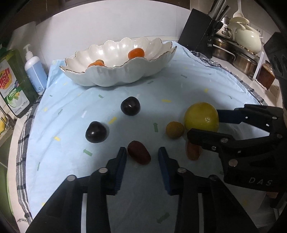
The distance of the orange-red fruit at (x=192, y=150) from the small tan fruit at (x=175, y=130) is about 0.03 meters.
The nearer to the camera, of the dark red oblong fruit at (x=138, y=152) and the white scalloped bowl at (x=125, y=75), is the dark red oblong fruit.
